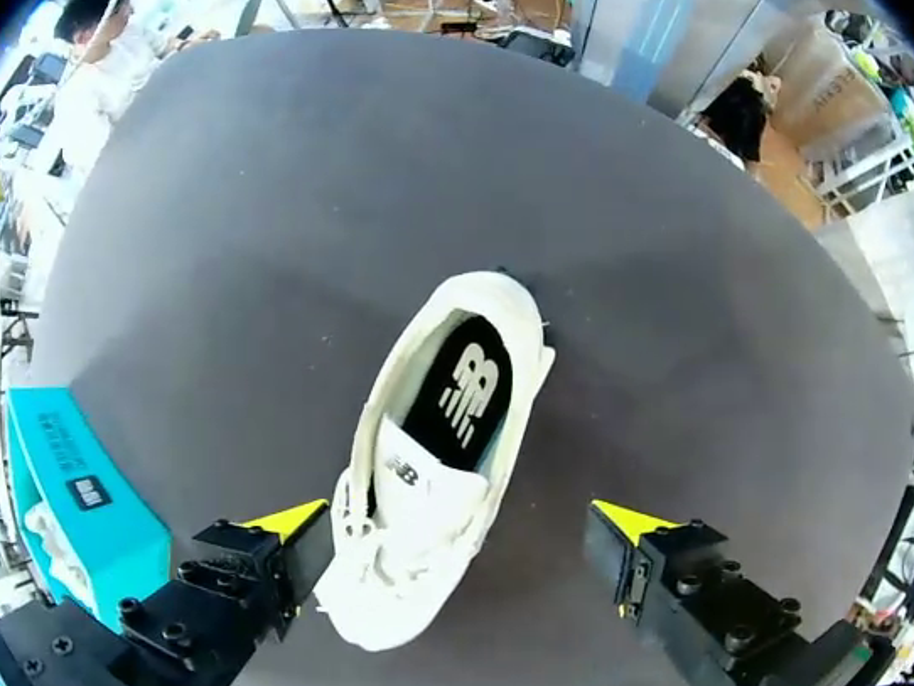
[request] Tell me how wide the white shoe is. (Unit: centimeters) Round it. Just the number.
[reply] 8
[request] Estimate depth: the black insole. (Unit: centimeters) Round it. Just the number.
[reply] 22
